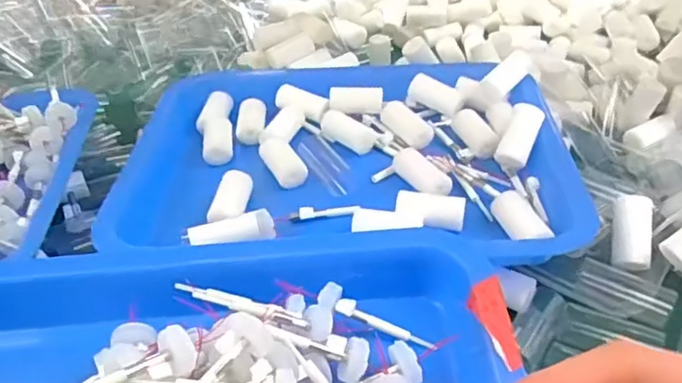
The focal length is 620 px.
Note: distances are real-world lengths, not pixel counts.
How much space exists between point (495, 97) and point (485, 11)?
20.6 cm

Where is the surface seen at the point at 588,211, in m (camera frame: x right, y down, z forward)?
(0.139, 0.011, 0.350)

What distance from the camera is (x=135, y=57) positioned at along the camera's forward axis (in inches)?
24.28

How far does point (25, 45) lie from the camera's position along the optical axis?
647mm

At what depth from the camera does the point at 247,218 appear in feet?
1.202

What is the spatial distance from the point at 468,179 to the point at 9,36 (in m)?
0.510

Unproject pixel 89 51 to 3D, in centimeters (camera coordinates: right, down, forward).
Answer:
(-25.3, -14.1, 62.5)

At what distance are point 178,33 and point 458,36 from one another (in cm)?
28.7

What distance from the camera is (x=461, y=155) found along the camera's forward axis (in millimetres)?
433

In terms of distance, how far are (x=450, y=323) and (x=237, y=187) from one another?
16.4 cm

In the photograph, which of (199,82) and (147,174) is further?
(199,82)

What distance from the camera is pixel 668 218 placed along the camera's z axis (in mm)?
383

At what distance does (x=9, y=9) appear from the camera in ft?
2.209

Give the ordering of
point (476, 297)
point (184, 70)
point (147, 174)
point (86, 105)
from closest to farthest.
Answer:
point (476, 297), point (147, 174), point (86, 105), point (184, 70)

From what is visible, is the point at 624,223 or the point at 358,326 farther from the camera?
the point at 624,223

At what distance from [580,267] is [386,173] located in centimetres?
13.5

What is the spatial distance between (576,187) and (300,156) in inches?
6.97

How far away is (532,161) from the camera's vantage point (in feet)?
1.333

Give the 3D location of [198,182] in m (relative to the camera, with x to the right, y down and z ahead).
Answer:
(-0.096, -0.006, 0.420)

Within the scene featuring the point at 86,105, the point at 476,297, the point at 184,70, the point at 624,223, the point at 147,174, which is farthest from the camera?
the point at 184,70

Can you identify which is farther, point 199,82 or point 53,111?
point 199,82

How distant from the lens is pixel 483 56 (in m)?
0.550

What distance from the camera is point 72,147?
1.437ft
